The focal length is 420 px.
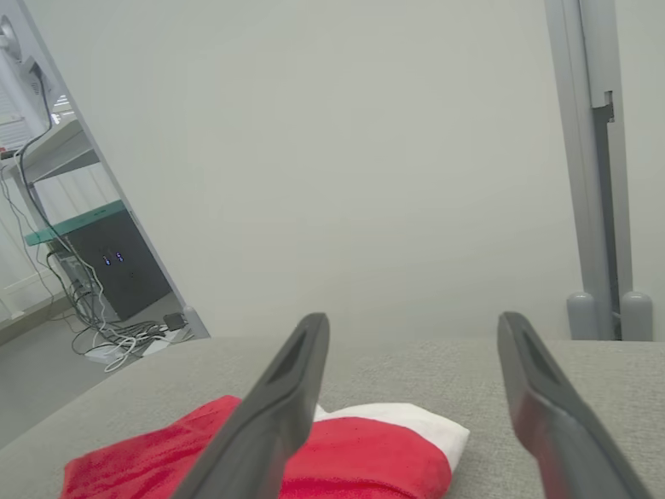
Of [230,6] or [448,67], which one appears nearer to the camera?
[448,67]

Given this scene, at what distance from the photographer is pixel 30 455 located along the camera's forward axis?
443mm

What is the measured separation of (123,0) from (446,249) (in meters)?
0.739

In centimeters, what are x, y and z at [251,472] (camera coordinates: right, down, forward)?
(-1.3, 3.4, 6.5)

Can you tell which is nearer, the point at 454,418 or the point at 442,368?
the point at 454,418

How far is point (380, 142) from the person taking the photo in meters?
0.662

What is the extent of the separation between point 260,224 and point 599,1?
677 mm

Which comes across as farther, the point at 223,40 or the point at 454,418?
the point at 223,40

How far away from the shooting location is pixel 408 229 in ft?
2.284

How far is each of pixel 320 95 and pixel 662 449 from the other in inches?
25.26

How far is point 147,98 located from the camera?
0.932 meters

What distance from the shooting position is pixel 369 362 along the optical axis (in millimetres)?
370

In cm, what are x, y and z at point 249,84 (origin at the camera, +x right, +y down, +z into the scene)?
(-14.0, -27.9, 76.4)

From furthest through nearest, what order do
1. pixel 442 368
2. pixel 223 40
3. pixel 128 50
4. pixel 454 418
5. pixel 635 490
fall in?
pixel 128 50 → pixel 223 40 → pixel 442 368 → pixel 454 418 → pixel 635 490

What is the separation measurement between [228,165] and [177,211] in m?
0.232

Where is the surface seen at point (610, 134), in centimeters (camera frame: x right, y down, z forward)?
(33.2, -14.2, 47.2)

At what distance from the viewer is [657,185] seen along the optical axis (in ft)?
1.499

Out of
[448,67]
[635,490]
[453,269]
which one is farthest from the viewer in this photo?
[453,269]

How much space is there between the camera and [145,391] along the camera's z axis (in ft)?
1.605

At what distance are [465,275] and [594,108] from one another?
30.2 centimetres

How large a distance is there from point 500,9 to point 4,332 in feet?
10.475

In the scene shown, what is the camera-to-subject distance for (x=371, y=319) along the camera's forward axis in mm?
834

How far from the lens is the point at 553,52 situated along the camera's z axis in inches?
18.82
